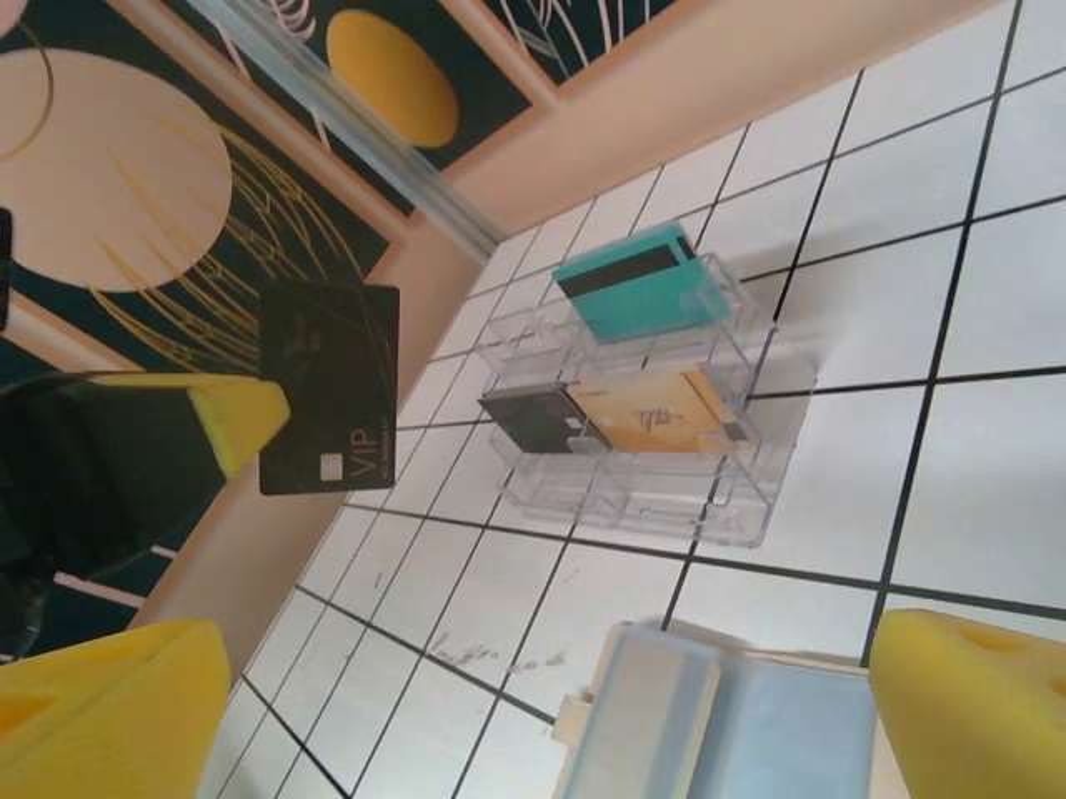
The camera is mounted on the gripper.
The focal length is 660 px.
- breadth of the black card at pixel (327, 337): 4 centimeters
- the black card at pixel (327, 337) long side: 8 centimeters
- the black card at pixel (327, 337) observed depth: 26 centimeters
